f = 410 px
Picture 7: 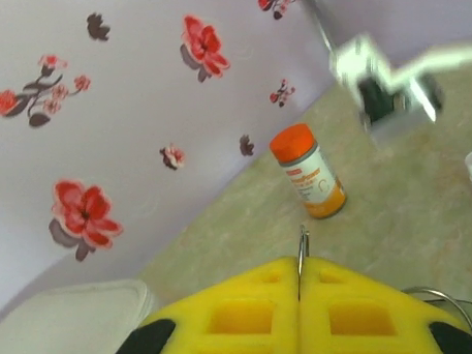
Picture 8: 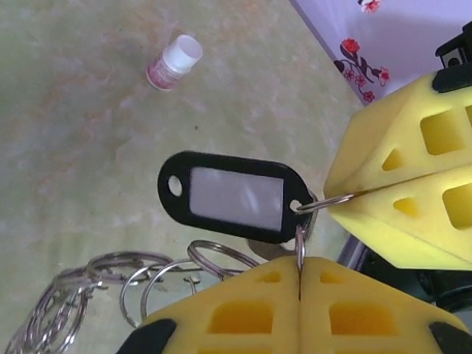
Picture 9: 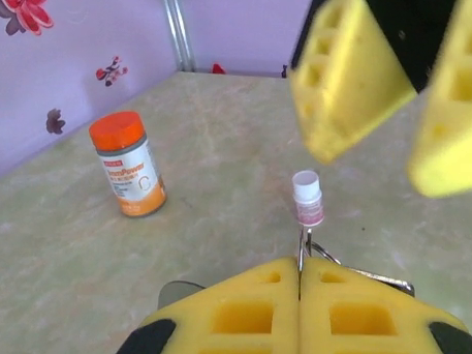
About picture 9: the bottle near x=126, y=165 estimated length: 11.7 centimeters
